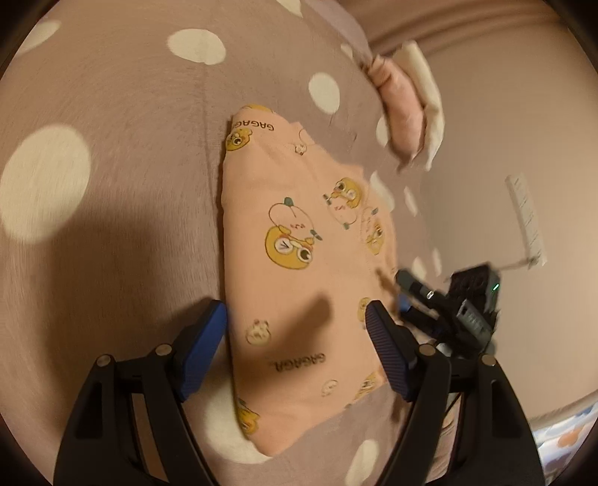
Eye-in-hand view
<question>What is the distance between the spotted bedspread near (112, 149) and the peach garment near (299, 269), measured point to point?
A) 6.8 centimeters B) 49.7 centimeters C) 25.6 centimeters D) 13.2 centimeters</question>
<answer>D) 13.2 centimeters</answer>
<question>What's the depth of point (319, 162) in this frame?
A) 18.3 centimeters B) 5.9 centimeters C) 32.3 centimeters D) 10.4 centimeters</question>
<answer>A) 18.3 centimeters</answer>
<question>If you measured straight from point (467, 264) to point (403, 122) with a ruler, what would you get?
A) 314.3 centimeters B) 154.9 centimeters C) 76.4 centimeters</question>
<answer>C) 76.4 centimeters</answer>
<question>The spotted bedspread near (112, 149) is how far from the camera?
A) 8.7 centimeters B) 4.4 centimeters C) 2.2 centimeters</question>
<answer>A) 8.7 centimeters</answer>
